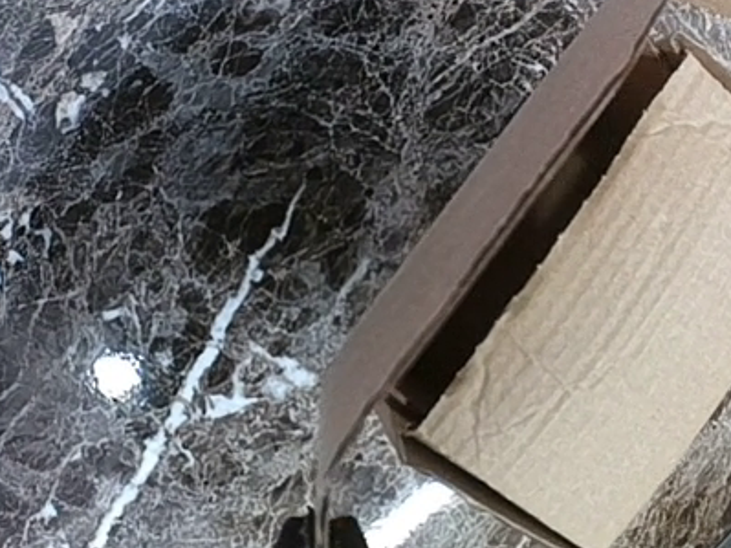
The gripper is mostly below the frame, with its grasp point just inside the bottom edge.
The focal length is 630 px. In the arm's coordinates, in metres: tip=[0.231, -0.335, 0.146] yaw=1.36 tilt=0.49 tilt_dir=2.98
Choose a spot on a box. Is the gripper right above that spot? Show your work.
Box: pixel (567, 327)
Spot straight below the gripper: (335, 381)
Error right in the image: about 0.050 m
Error up in the image: about 0.031 m
Image right, in the arm's axes = (cos(yaw), sin(yaw)) = (cos(1.36), sin(1.36)) = (0.209, 0.978)
Image up, in the arm's axes = (-sin(yaw), cos(yaw)) = (-0.978, 0.209)
Move = error right * image right + error up * image up = 0.050 * (0.209, 0.978) + 0.031 * (-0.978, 0.209) = (-0.020, 0.055) m
Goal = tip + move = (0.231, -0.335) + (-0.020, 0.055) = (0.211, -0.280) m
Length of the move = sqrt((-0.020)^2 + 0.055^2) = 0.059 m
Lined up (within 0.02 m)? 0.059 >= 0.02, so no
